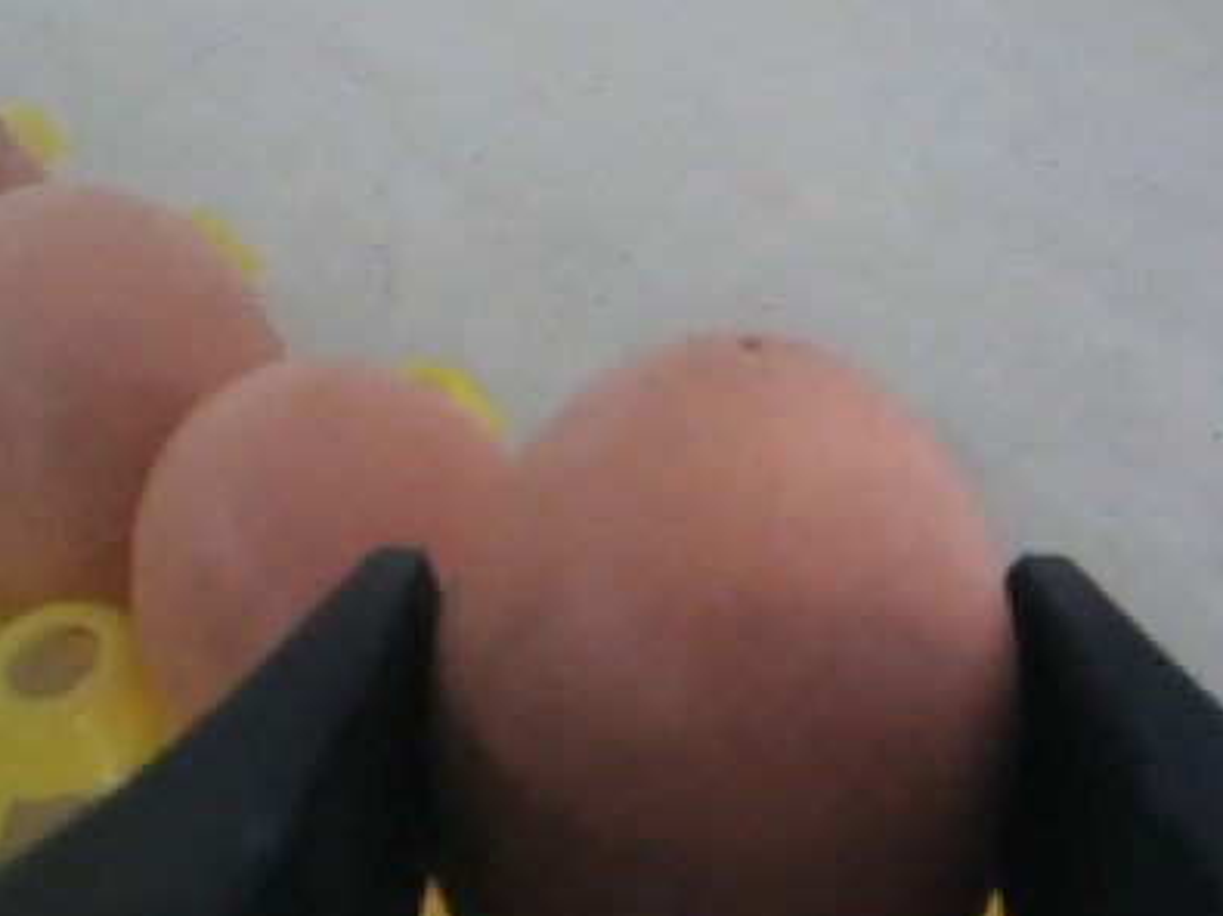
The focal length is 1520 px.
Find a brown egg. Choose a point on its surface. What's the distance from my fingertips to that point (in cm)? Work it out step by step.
Where the fingertips would meet: pixel (724, 657), depth: about 12.0 cm
Brown egg: pixel (726, 657), depth: about 9.4 cm
Ahead = object depth - fingertip depth = 9.4 - 12.0 = -2.6 cm
Right of the fingertips: about 0.0 cm
Down from the fingertips: about -0.7 cm
Straight-line distance = sqrt(ahead^2 + right^2 + down^2) = sqrt((-2.6)^2 + 0.0^2 + (-0.7)^2) = 2.7 cm
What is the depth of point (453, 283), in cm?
26.5
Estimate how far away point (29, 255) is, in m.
0.17
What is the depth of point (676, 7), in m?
0.33
